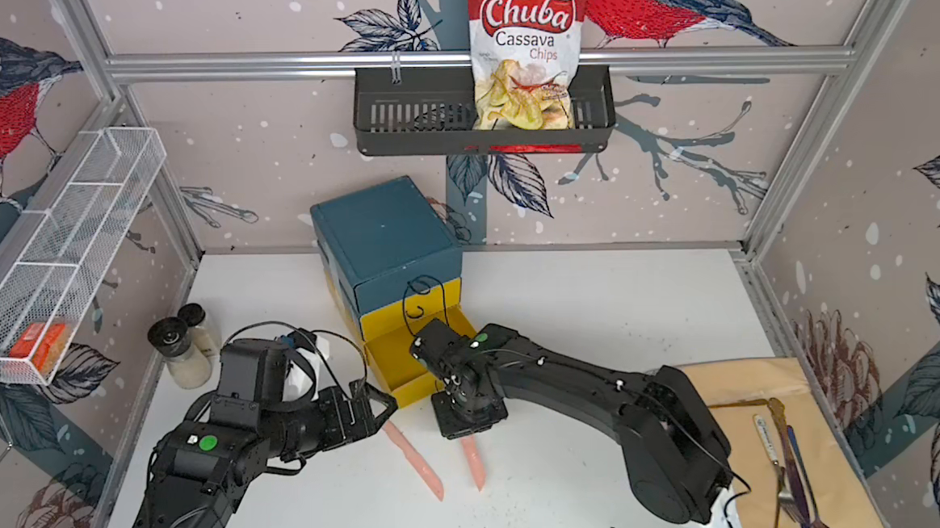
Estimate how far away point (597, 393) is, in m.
0.588
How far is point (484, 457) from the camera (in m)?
0.943
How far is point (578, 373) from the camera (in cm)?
61.5
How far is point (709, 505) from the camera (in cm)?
57.5
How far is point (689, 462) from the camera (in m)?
0.550
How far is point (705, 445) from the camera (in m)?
0.573
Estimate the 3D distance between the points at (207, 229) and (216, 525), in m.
0.861
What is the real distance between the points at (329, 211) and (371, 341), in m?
0.230
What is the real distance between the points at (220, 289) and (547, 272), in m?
0.667
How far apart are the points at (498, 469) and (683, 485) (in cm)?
41.3
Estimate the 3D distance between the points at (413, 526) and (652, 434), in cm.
46.0
